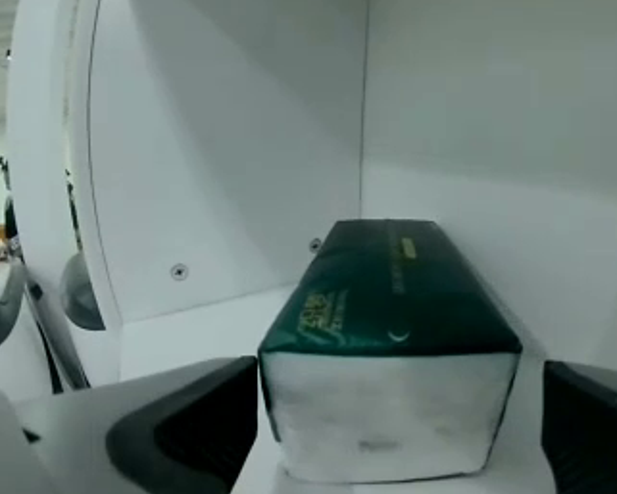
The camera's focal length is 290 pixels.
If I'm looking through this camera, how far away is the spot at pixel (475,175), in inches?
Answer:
It's roughly 6.6 in from the lens.
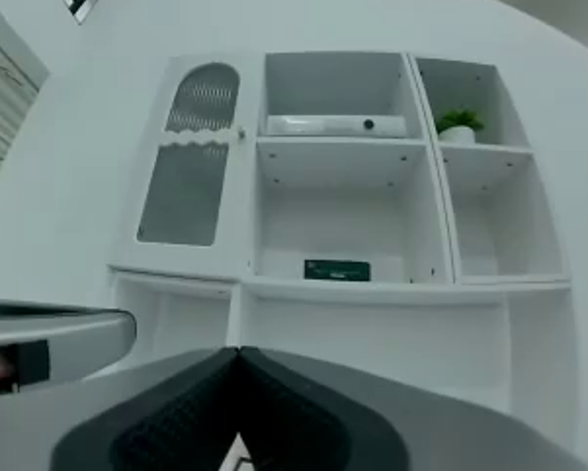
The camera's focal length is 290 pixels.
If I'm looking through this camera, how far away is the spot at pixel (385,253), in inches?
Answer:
It's roughly 30.9 in from the lens.
